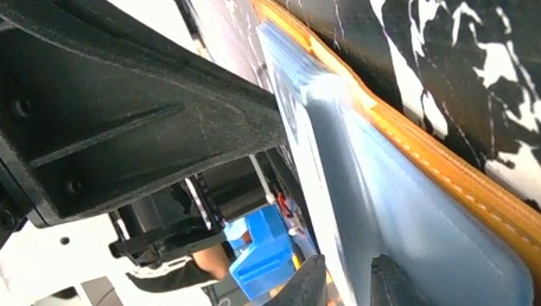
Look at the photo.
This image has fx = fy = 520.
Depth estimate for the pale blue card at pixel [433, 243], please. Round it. about 9 centimetres
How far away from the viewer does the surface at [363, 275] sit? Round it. about 14 centimetres
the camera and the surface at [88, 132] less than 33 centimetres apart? yes
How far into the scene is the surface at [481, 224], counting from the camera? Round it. about 7 centimetres
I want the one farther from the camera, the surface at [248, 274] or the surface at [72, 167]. the surface at [248, 274]
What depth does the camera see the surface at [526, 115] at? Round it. about 6 centimetres
